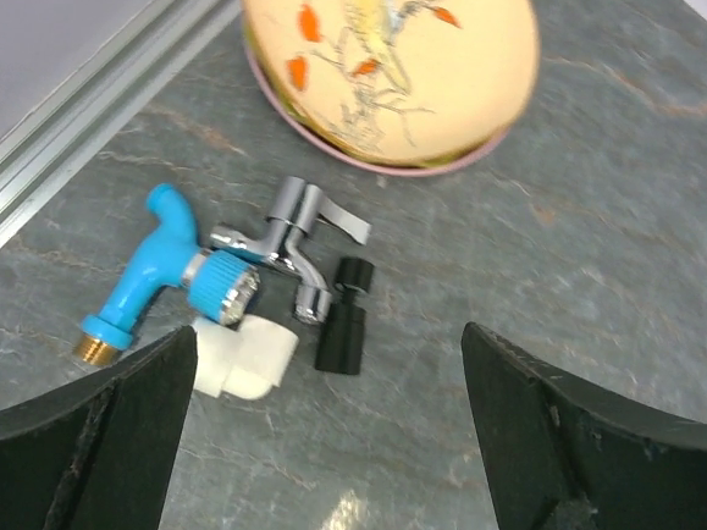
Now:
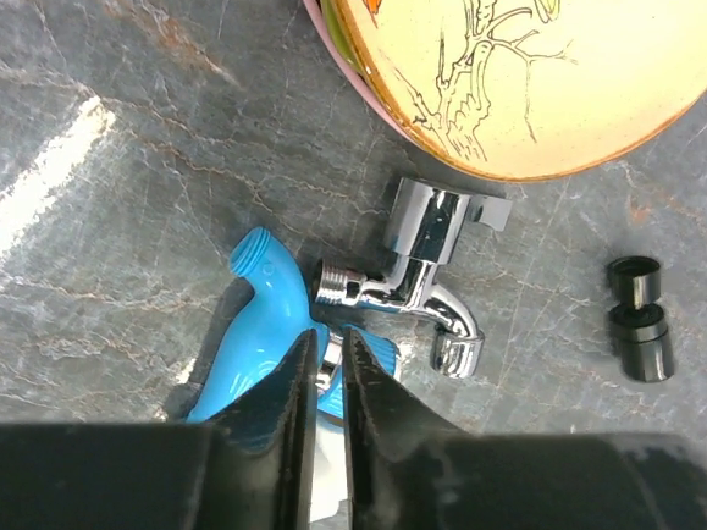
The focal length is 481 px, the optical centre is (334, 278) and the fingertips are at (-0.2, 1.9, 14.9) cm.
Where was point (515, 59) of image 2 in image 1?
[391, 112]
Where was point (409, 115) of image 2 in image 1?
[330, 132]
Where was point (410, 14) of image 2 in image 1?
[322, 94]
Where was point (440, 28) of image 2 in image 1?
[340, 100]
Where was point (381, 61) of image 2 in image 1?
[308, 108]
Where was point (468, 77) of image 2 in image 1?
[363, 120]
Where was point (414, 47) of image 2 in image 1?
[327, 107]
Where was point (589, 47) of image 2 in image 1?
[436, 103]
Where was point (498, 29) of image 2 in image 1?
[376, 99]
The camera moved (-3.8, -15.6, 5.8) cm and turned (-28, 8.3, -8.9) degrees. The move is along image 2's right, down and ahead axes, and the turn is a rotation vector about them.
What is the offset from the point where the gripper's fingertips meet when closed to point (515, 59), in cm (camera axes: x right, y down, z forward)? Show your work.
Same point in image 1: (391, 112)
Lens distortion: small
With the camera's turn undone = (391, 112) rotated by (28, -8.3, 8.9) degrees = (385, -221)
Shift in y = -221 − 59 = -280 px
Pixels from centre = -221 − 278 = -499 px
Depth = (focal length × move down − pixels from centre × move ahead) / shift = (481 × (-15.6) − (-499) × 5.8) / (-280) = (-7503.6 − (-2894.2)) / (-280) = -4609.4 / (-280) = 16.5 cm
Right of the camera = (x − centre x) × depth / focal length = (515 − 334) × 16.5 / 481 = 6.2 cm
Down from the camera = (y − centre y) × depth / focal length = (59 − 278) × 16.5 / 481 = -7.5 cm
Offset = (right, down, depth) − fingertips = (6.2, -7.5, 16.5) − (-0.2, 1.9, 14.9) = (6.4, -9.4, 1.6) cm
Between the fingers? no
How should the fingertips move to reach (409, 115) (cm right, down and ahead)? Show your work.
Same point in image 1: (330, 132)
Lens distortion: small
With the camera's turn undone = (330, 132) rotated by (28, -8.3, 8.9) degrees = (299, -209)
Shift in y = -209 − 115 = -324 px
Pixels from centre = -209 − 278 = -487 px
Depth = (focal length × move down − pixels from centre × move ahead) / shift = (481 × (-15.6) − (-487) × 5.8) / (-324) = (-7503.6 − (-2824.6)) / (-324) = -4679 / (-324) = 14.4 cm
Right of the camera = (x − centre x) × depth / focal length = (409 − 334) × 14.4 / 481 = 2.2 cm
Down from the camera = (y − centre y) × depth / focal length = (115 − 278) × 14.4 / 481 = -4.9 cm
Offset = (right, down, depth) − fingertips = (2.2, -4.9, 14.4) − (-0.2, 1.9, 14.9) = (2.4, -6.8, -0.5) cm
Between the fingers? no
